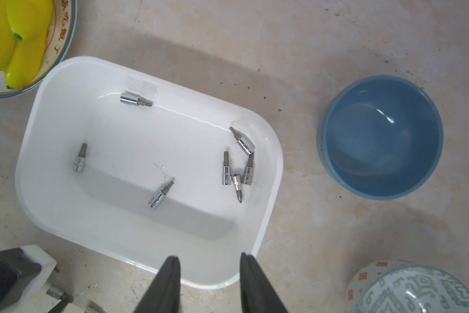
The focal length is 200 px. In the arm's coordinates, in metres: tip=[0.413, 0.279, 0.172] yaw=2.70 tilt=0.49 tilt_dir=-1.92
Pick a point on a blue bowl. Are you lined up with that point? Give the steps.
Blue bowl: pixel (324, 139)
Going straight down, the gripper lands at: (217, 188)
Error right in the picture ≈ 0.107 m
Error up in the picture ≈ 0.056 m
Picture right, in the arm's axes = (cos(yaw), sin(yaw)) = (cos(2.70), sin(2.70)) = (-0.904, 0.427)
Picture up, in the arm's axes = (-sin(yaw), cos(yaw)) = (-0.427, -0.904)
Move = error right × picture right + error up × picture up = 0.107 × (-0.904, 0.427) + 0.056 × (-0.427, -0.904) = (-0.121, -0.005) m
Goal = tip + move = (0.413, 0.279) + (-0.121, -0.005) = (0.292, 0.274) m
Distance to move = √((-0.121)² + (-0.005)²) = 0.121 m
Lined up (within 0.02 m)? 0.121 ≥ 0.02, so no
